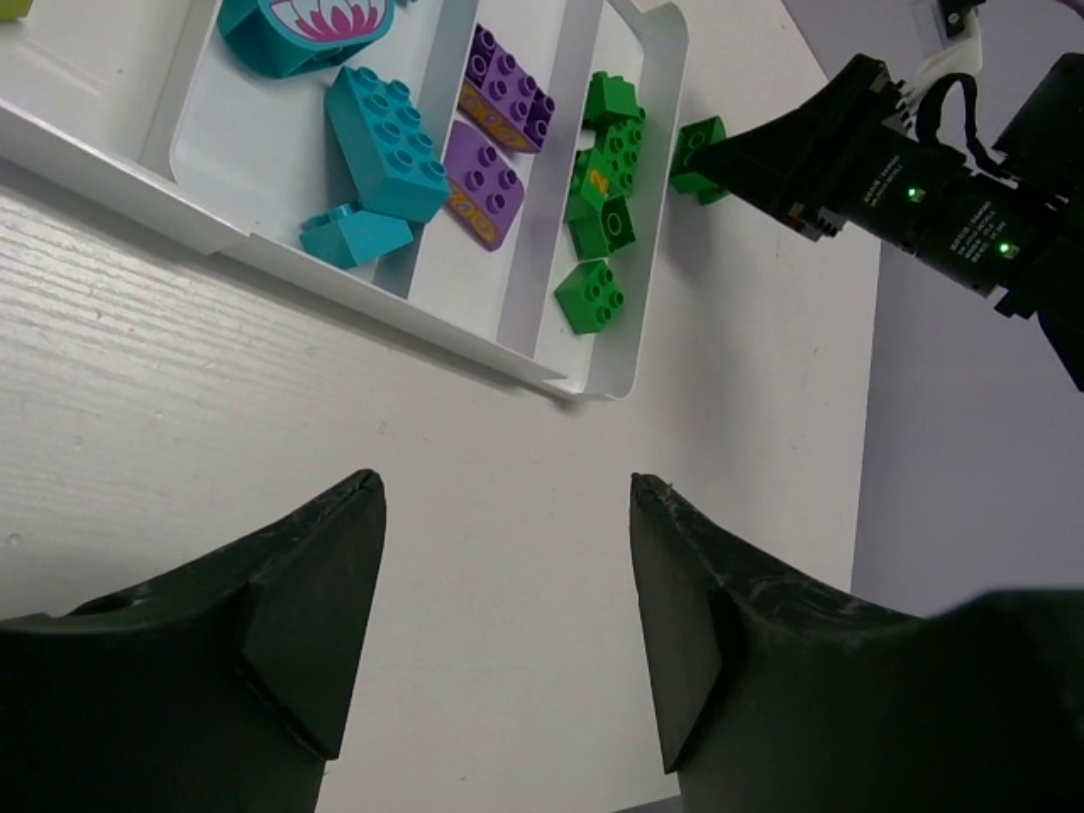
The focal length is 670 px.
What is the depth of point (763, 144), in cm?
42.0
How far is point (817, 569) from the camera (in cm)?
67.9
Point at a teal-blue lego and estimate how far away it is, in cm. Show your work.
Position in the image: (348, 237)
Edges: (343, 206), (368, 261)
Apparent span = sqrt((368 - 343)^2 + (261 - 206)^2) = 60 px
Physical span ≈ 2.3 cm
Distance = focal length * physical span / apparent span = 670 * 2.3 / 60 = 25.7 cm
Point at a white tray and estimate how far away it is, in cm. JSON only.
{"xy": [129, 105], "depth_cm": 23.3}
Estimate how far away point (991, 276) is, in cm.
35.5
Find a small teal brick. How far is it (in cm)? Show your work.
Position in the image: (400, 178)
Edges: (359, 68), (416, 220)
Apparent span = sqrt((416 - 359)^2 + (220 - 68)^2) = 162 px
Physical span ≈ 6.6 cm
Distance = focal length * physical span / apparent span = 670 * 6.6 / 162 = 27.3 cm
